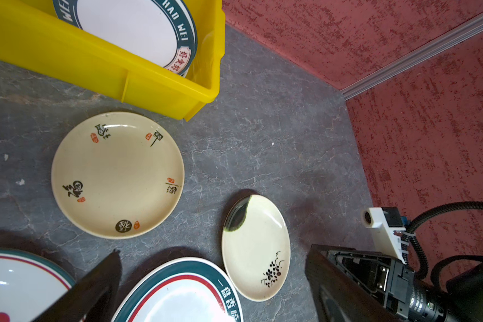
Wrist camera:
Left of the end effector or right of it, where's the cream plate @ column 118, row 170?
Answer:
left
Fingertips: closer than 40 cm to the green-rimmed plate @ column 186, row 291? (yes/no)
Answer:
yes
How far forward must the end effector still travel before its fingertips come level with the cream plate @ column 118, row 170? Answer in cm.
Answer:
15 cm
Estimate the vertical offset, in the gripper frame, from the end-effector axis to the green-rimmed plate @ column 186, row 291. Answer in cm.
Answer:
down 18 cm
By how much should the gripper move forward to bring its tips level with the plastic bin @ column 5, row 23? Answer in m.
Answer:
0.14 m
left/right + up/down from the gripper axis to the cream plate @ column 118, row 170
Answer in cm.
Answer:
left 12 cm and down 4 cm
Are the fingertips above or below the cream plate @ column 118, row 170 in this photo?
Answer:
below
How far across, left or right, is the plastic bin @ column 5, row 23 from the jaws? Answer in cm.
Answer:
left 18 cm
